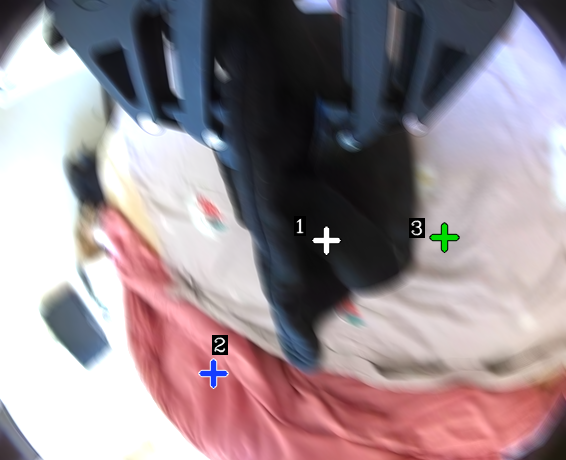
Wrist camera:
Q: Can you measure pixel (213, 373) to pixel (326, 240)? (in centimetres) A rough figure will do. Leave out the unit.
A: 65
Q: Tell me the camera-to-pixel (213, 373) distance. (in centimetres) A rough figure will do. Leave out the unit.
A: 54
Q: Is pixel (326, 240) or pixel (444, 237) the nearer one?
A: pixel (326, 240)
